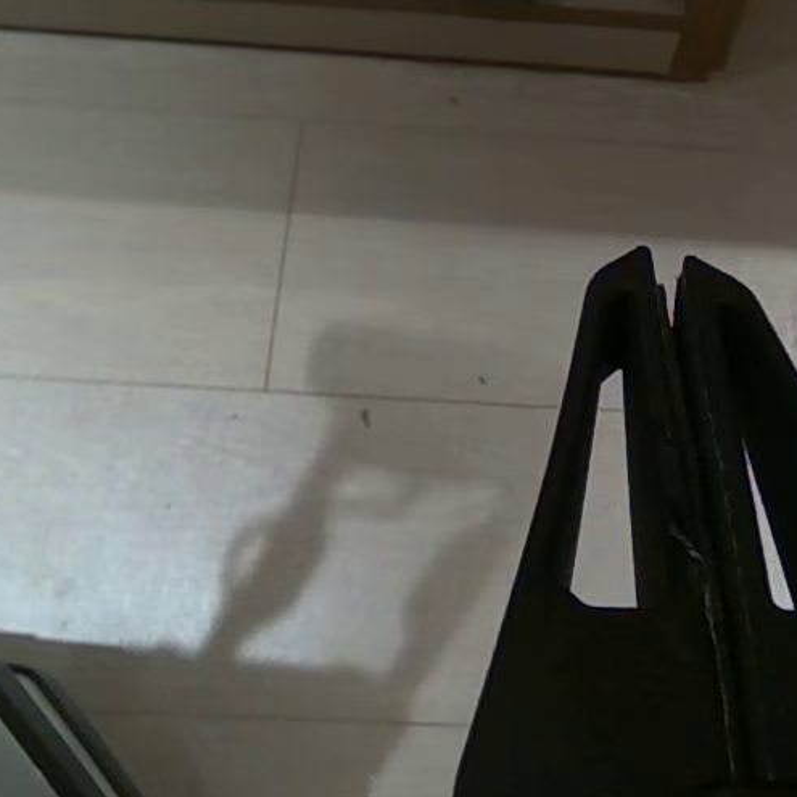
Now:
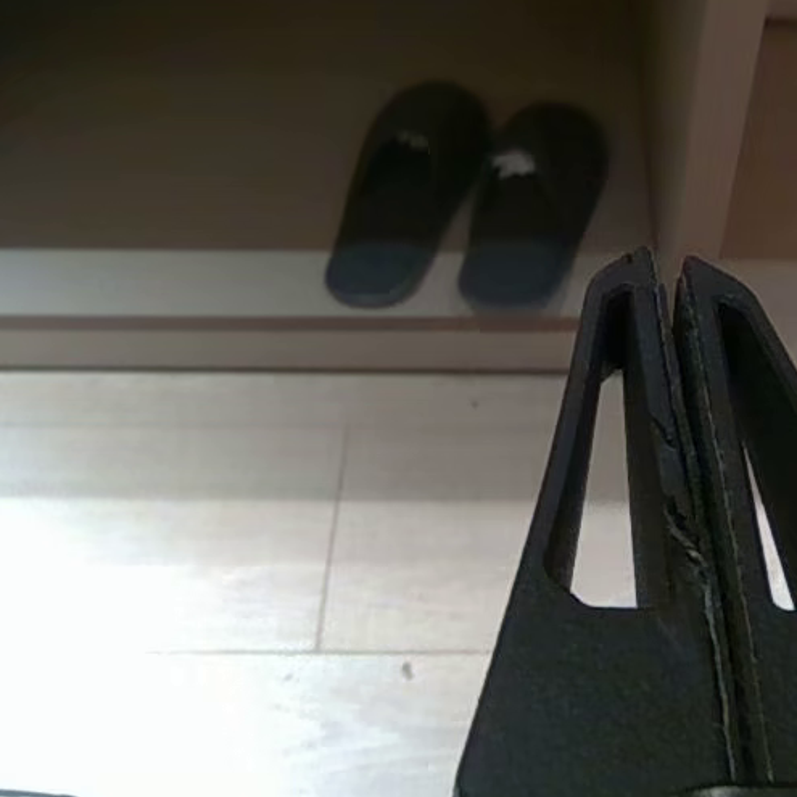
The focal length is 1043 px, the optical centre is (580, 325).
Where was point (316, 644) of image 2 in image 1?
[265, 382]
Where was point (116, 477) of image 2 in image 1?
[27, 168]
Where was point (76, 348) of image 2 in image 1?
out of view
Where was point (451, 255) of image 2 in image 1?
out of view
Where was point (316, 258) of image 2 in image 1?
out of view
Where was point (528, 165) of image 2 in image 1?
out of view
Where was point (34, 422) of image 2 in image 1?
out of view
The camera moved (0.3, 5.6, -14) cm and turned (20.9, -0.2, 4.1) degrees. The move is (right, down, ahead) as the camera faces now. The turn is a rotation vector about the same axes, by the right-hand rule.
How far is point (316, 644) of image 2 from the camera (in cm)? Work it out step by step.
In image 1: (265, 382)
Lens distortion: small
With the camera's turn undone = (265, 382) rotated by (-20.9, 0.2, -4.1) degrees = (258, 815)
Shift in y = 815 - 644 = 171 px
Pixels from centre = 815 - 325 = 490 px
Depth = (focal length × move down - pixels from centre × move ahead) / shift = (1043 × 5.6 - 490 × (-14)) / 171 = (5840.8 - (-6860)) / 171 = 12700.8 / 171 = 74.3 cm
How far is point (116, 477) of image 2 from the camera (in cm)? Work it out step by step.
In image 1: (27, 168)
Lens distortion: small
With the camera's turn undone = (27, 168) rotated by (-20.9, 0.2, -4.1) degrees = (25, 594)
Shift in y = 594 - 477 = 117 px
Pixels from centre = 594 - 325 = 269 px
Depth = (focal length × move down - pixels from centre × move ahead) / shift = (1043 × 5.6 - 269 × (-14)) / 117 = (5840.8 - (-3766)) / 117 = 9606.8 / 117 = 82.1 cm
